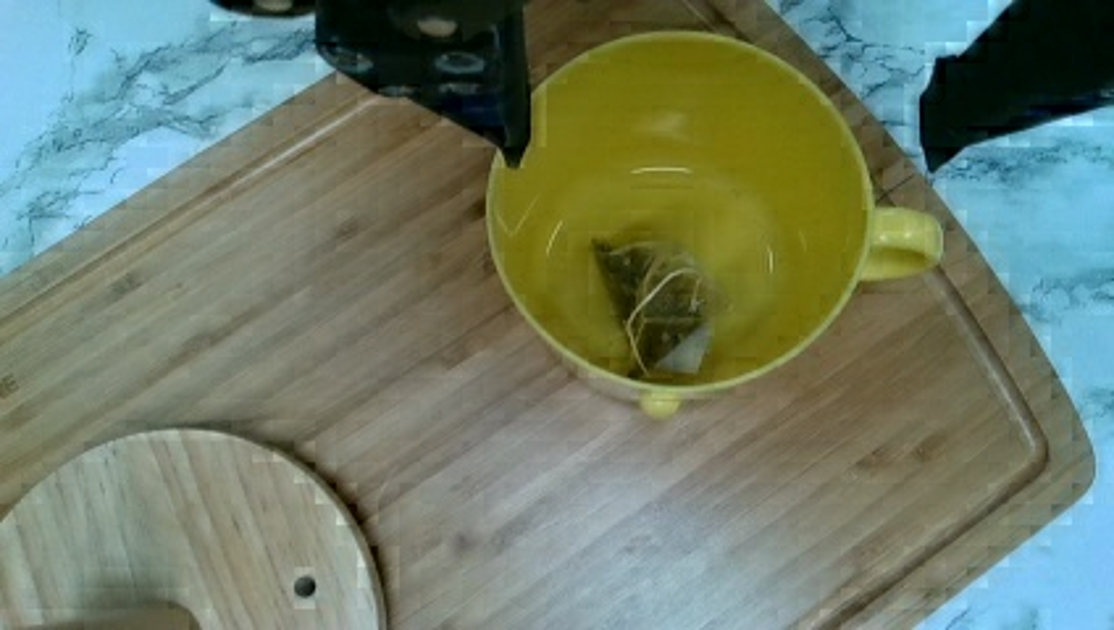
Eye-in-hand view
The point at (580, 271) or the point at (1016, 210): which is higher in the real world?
The point at (580, 271)
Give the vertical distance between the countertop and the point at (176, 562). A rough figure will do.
2 inches
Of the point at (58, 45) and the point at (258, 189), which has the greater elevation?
The point at (258, 189)
